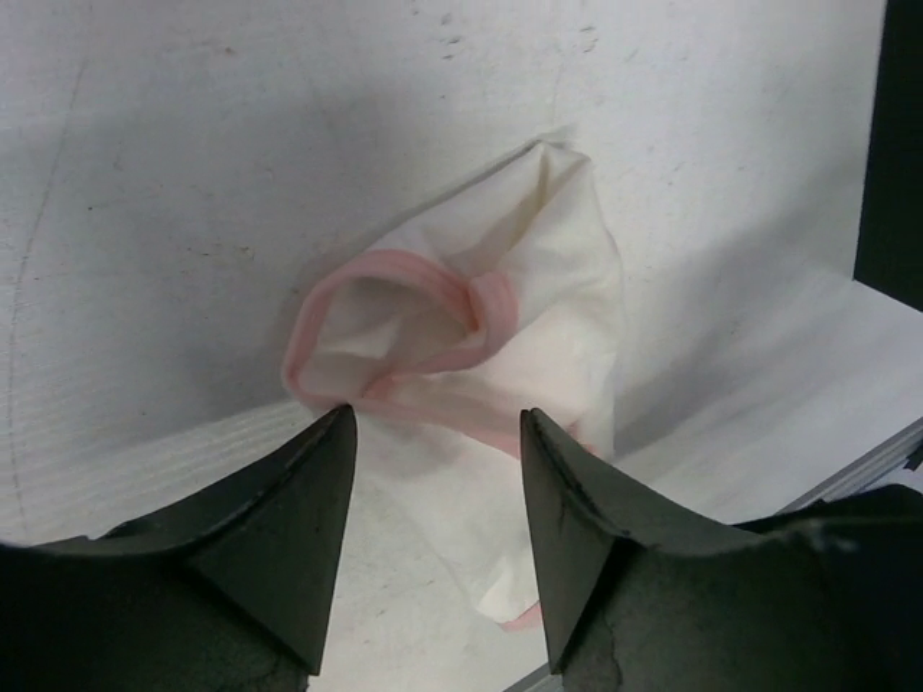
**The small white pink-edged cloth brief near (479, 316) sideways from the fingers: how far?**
right by 1.0 cm

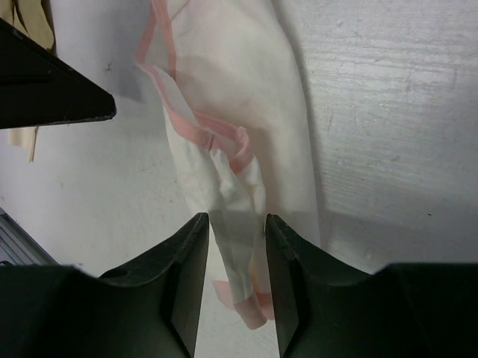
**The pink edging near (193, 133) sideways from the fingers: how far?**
left by 2.0 cm

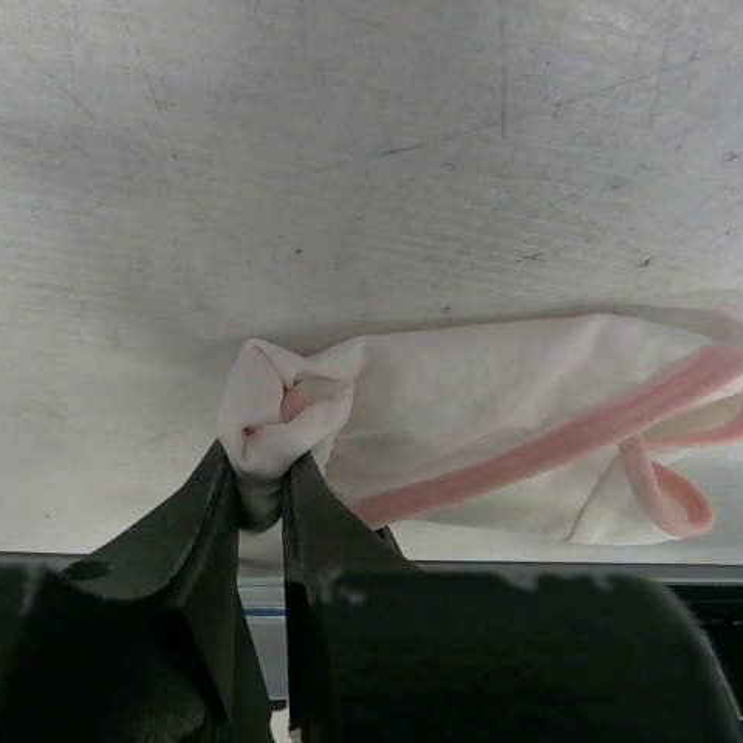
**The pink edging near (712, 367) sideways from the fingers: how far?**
right by 11.4 cm

